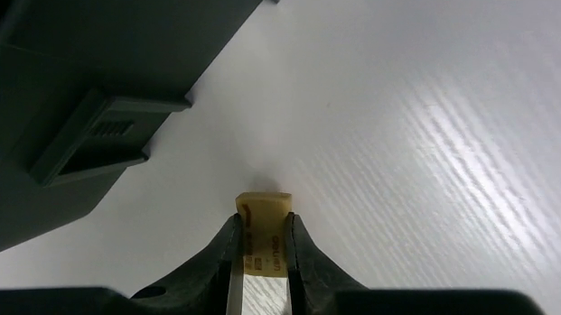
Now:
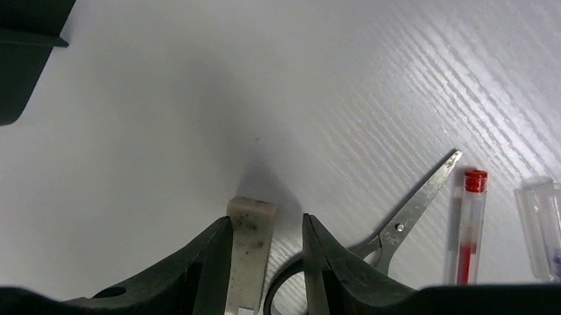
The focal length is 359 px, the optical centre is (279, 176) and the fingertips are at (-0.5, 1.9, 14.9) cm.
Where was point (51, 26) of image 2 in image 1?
[137, 146]
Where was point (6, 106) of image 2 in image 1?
[84, 206]
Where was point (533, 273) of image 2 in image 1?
out of view
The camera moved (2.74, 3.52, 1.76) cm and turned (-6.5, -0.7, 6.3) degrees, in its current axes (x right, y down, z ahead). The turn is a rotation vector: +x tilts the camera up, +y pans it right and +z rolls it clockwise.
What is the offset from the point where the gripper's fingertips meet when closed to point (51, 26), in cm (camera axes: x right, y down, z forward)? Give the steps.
Same point in image 1: (137, 146)
Lens distortion: small
Corrected for the turn = (137, 146) rotated by (6.5, 0.7, -6.3) degrees = (135, 121)
Parallax in y = 121 - 26 = 95 px
Pixels from centre = 121 - 176 = -55 px
Depth = (focal length * move down - pixels from centre * move ahead) / parallax = (359 * 3.52 - (-55) * 1.76) / 95 = (1263.68 - (-96.8)) / 95 = 1360.48 / 95 = 14.3 cm
Right of the camera ~ -9.2 cm
Down from the camera ~ -6.1 cm
Offset = (right, down, depth) - fingertips = (-9.2, -6.1, 14.3) - (-0.5, 1.9, 14.9) = (-8.7, -8.0, -0.6) cm
Between the fingers? no
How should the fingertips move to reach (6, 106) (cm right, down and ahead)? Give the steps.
Same point in image 1: (84, 206)
Lens distortion: small
Corrected for the turn = (84, 206) rotated by (6.5, 0.7, -6.3) degrees = (93, 186)
Parallax in x = 93 - 6 = 87 px
Pixels from centre = 93 - 279 = -186 px
Depth = (focal length * move right - pixels from centre * move ahead) / parallax = (359 * 2.74 - (-186) * 1.76) / 87 = (983.66 - (-327.36)) / 87 = 1311.02 / 87 = 15.1 cm
Right of the camera ~ -11.7 cm
Down from the camera ~ -3.0 cm
Offset = (right, down, depth) - fingertips = (-11.7, -3.0, 15.1) - (-0.5, 1.9, 14.9) = (-11.2, -4.9, 0.2) cm
Between the fingers? no
